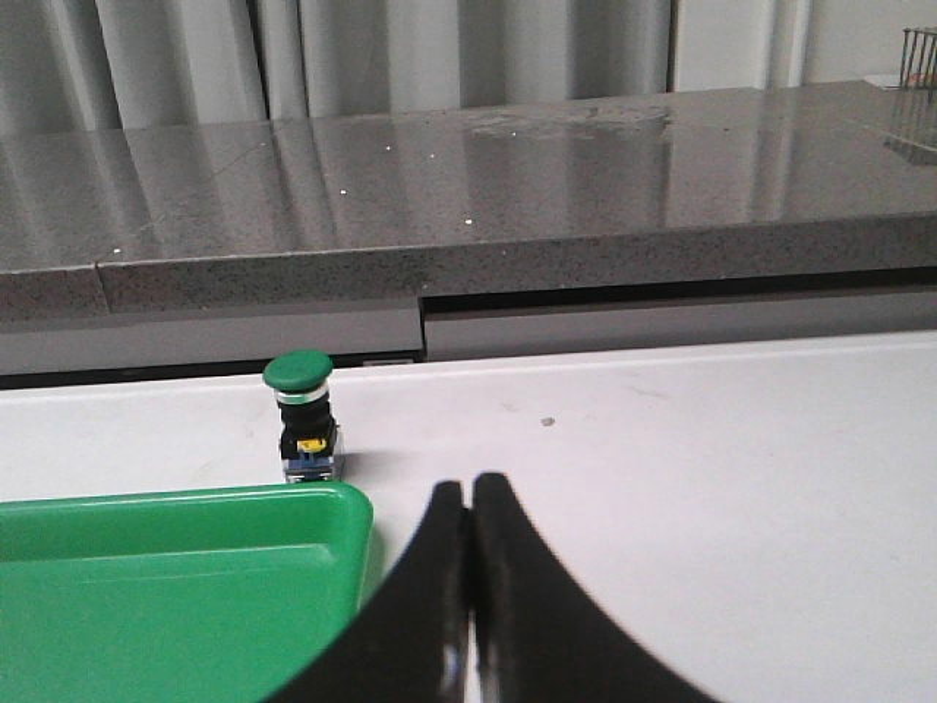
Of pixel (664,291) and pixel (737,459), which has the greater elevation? pixel (664,291)
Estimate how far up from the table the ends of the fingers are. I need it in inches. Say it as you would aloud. seven inches
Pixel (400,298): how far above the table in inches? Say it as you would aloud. two inches
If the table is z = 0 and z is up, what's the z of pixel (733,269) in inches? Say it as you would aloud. three inches
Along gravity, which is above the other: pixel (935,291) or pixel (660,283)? pixel (660,283)
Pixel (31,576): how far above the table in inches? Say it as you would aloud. zero inches
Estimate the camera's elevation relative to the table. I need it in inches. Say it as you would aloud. eleven inches
